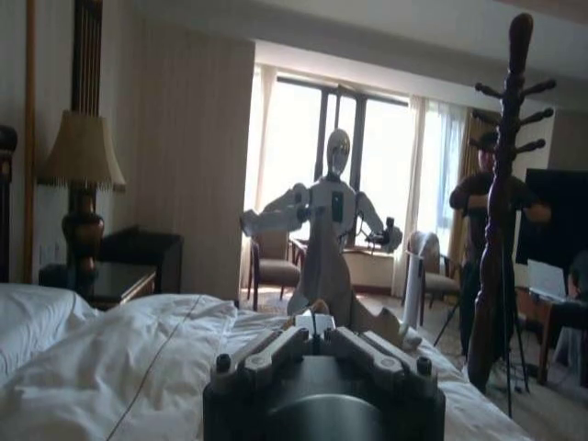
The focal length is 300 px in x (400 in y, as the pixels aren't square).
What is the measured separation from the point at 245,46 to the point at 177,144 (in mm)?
1110

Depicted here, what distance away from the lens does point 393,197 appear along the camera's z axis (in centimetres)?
488.4

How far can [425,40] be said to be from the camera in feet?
10.853

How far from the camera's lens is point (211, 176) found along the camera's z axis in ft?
10.811

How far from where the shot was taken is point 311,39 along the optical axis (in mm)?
3256

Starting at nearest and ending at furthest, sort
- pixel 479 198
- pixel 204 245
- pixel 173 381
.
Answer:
pixel 173 381
pixel 479 198
pixel 204 245

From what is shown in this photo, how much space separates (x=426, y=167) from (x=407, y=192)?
0.438 m

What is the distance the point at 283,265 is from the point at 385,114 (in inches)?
107.00

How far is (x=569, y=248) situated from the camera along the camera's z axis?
11.545 feet

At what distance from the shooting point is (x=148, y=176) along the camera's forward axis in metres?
3.150

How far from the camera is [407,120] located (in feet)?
15.948

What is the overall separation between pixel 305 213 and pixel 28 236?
1.530 m

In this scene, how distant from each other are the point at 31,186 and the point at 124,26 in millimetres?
1539

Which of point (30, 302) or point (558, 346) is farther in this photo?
point (558, 346)

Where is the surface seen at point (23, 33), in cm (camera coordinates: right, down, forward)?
(-142.4, -73.3, 153.8)

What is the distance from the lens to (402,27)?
3.094m

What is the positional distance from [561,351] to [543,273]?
2.434 ft

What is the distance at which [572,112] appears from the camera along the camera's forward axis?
4.041 metres

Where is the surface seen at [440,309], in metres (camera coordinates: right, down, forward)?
(2.164, 0.987, 4.565)

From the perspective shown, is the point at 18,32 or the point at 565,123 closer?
the point at 18,32

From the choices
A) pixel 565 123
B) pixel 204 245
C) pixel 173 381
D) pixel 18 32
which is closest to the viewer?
pixel 173 381

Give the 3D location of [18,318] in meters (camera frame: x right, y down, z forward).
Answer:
(-1.002, 0.256, 1.060)

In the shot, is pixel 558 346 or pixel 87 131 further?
pixel 558 346
